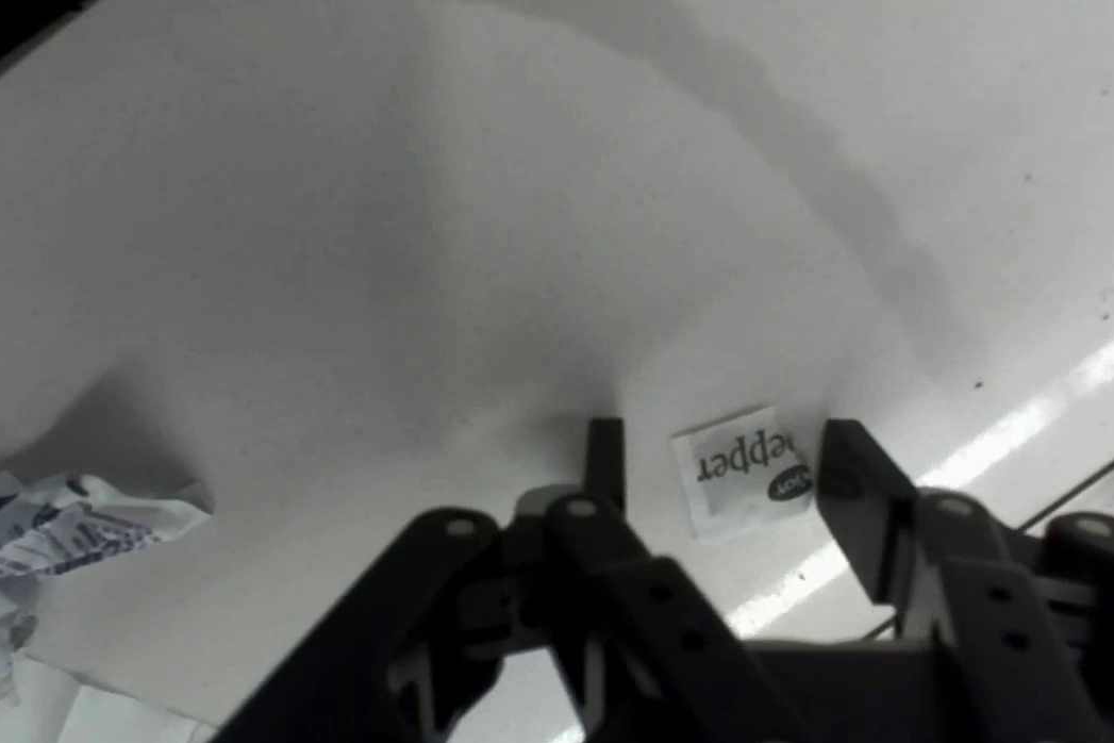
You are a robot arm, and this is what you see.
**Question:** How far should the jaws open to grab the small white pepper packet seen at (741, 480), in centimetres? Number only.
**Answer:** 3.0

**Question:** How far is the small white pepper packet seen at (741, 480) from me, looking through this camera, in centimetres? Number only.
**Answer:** 17.1

